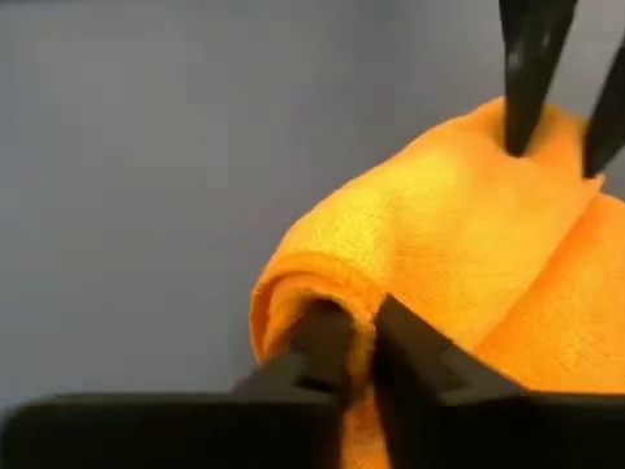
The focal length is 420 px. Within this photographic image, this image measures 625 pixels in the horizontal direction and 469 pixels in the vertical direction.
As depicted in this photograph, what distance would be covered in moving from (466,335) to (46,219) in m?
0.19

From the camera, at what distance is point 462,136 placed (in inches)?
6.59

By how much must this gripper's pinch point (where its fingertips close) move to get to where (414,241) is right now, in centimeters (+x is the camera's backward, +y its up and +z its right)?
(-2.5, 1.7, 2.2)

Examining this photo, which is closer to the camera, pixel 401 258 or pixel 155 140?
pixel 401 258

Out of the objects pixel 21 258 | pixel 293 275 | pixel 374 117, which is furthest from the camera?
pixel 374 117

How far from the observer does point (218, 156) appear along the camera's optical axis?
23.1cm

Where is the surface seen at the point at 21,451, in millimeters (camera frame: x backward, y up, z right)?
(-35, -18, -25)

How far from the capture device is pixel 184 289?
0.17m

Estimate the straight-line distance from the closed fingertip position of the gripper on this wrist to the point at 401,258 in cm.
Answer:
2.9

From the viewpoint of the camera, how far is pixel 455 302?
0.13m

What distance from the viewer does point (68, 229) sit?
19.1cm

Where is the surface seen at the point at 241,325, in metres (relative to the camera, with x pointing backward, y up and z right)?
(-0.166, -0.036, -0.028)

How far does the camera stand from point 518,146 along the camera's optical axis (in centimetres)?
16.8

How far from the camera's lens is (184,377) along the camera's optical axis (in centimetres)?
15.1

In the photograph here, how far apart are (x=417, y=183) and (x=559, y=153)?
7.5cm

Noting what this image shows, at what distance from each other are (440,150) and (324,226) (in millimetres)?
76

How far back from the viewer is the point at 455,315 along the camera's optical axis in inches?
5.19

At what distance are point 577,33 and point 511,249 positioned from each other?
288 millimetres

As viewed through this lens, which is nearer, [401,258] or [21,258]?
[401,258]

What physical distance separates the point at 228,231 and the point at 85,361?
0.08 metres

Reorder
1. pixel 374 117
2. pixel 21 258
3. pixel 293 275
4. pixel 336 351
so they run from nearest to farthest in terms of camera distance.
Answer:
1. pixel 336 351
2. pixel 293 275
3. pixel 21 258
4. pixel 374 117

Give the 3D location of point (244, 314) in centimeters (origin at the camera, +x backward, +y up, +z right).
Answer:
(-16.9, -3.2, -2.7)

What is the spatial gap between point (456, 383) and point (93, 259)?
16.7 cm

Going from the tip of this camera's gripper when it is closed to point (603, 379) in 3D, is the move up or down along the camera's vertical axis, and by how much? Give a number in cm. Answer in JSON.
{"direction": "down", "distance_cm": 3.0}

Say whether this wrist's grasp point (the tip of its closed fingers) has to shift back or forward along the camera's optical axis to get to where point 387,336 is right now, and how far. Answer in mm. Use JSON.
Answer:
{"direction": "back", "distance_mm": 30}

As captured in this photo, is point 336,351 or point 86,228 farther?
point 86,228

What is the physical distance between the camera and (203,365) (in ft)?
0.51
